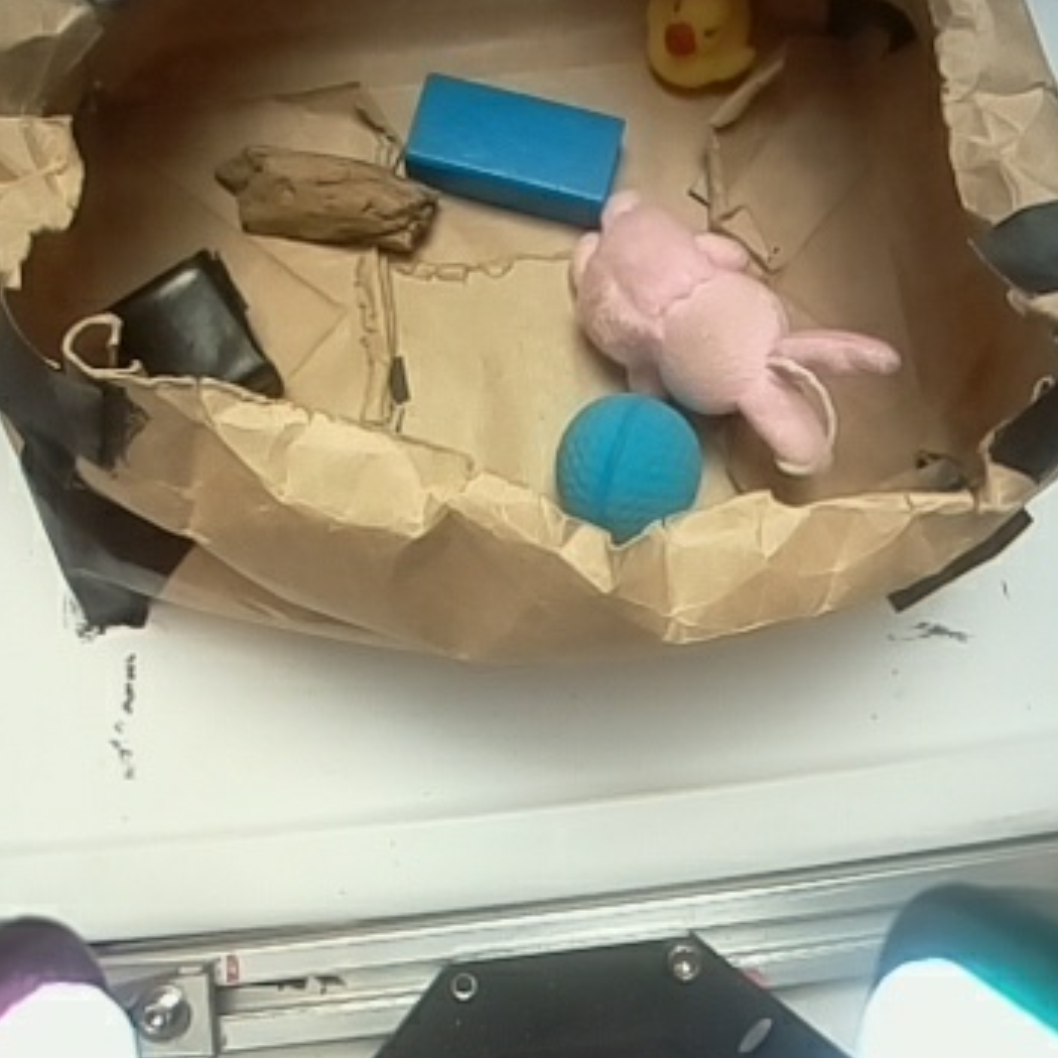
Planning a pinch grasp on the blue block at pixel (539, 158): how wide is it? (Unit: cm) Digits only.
3.4
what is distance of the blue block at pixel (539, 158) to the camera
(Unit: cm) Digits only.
29.2
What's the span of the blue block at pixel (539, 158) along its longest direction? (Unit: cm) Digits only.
6.1
